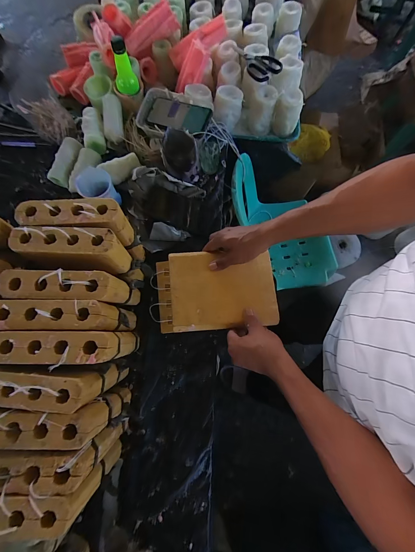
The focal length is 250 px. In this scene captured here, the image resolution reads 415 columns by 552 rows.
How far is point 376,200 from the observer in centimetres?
36.5

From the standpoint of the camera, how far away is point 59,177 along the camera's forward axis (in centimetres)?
59.9

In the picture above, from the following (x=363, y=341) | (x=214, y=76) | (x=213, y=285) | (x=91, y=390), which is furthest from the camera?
(x=214, y=76)

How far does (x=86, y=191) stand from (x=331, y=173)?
120.6cm

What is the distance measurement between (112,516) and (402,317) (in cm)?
58.3

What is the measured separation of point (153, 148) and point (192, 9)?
461mm

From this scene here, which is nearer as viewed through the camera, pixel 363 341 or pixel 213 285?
pixel 363 341

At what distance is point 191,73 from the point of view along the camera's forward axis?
24.33 inches

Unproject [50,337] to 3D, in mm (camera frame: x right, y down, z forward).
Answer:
(-219, 87, 353)

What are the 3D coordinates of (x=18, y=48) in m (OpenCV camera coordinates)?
(-1.204, -1.454, 1.612)

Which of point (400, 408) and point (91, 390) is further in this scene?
point (91, 390)

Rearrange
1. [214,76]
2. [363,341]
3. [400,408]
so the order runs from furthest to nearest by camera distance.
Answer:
1. [214,76]
2. [363,341]
3. [400,408]

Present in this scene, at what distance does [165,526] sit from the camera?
0.474 metres

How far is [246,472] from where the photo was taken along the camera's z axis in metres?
1.076

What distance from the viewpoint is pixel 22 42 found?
5.333 ft

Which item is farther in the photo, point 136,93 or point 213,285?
point 136,93

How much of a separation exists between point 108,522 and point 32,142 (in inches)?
33.66

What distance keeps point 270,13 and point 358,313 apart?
874 mm

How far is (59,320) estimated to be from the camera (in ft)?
1.183

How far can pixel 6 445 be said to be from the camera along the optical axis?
12.74 inches

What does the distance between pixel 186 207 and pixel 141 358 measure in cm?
36.4

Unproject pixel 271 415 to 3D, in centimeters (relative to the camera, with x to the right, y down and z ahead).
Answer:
(28.1, 61.7, 111.5)

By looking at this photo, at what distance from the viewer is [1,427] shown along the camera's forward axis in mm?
328
